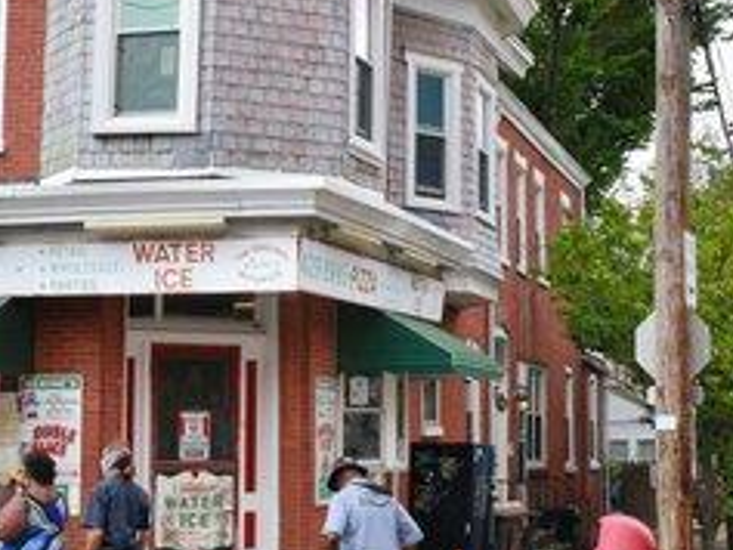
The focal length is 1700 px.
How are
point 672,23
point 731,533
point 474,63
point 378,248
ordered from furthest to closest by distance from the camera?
point 731,533, point 474,63, point 378,248, point 672,23

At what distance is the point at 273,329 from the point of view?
16286mm

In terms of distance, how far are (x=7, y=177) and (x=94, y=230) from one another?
6.55ft

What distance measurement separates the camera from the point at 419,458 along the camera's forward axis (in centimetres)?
1868

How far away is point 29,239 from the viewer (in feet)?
51.8

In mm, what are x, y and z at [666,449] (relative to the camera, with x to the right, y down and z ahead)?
(2512, 1465, 14146)

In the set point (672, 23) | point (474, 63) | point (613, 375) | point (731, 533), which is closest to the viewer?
point (672, 23)

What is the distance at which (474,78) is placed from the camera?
2099cm

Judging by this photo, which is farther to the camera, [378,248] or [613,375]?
[613,375]

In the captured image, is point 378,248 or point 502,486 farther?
point 502,486

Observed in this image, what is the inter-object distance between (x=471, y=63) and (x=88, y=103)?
6.11 metres

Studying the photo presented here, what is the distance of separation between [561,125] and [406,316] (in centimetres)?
1935

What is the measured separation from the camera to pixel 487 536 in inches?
746

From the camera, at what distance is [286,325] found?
1625cm

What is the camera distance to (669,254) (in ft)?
46.8

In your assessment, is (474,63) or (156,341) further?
(474,63)

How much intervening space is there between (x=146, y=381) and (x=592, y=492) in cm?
1745

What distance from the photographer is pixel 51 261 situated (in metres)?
15.6

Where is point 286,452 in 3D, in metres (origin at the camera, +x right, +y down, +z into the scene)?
(-0.75, 1.67, 16.08)

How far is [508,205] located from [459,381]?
4.58 metres

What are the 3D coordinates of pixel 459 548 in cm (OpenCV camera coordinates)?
(100, 292, 1821)

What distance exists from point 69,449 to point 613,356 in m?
9.08

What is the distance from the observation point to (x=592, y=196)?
126ft
